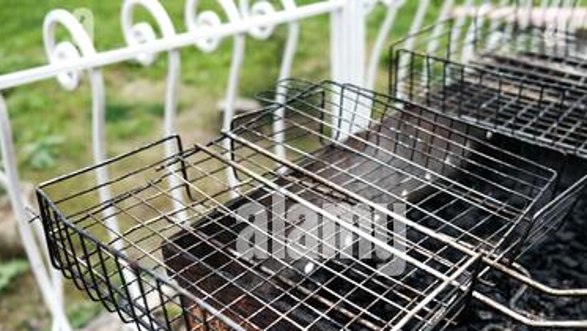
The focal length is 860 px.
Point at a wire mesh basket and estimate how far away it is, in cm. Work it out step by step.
Position in the image: (302, 248)
Edge pixels: (57, 267), (567, 210)
Apparent size = √((567 − 57)² + (267 − 210)²) = 513 px
Real size ≈ 40.0 cm
Distance = focal length × real size ÷ apparent size = 860 × 40.0 ÷ 513 = 67.1 cm
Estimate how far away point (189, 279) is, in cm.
64.5
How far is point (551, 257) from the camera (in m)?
0.827
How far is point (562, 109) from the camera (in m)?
0.858
